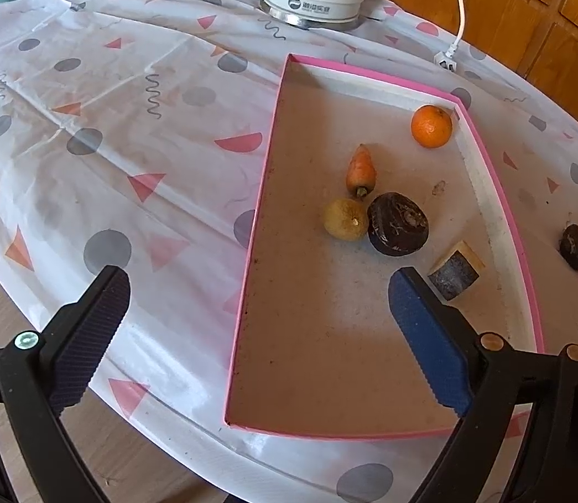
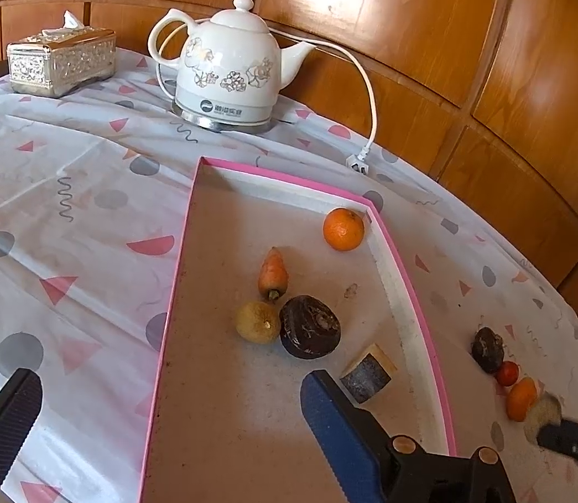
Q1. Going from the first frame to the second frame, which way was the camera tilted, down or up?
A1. up

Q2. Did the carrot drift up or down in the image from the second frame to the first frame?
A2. up

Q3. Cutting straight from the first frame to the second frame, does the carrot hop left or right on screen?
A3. left

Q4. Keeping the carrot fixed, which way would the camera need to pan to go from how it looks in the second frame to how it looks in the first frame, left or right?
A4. left

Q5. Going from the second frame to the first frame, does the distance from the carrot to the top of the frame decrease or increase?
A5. decrease

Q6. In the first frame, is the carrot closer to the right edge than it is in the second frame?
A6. yes

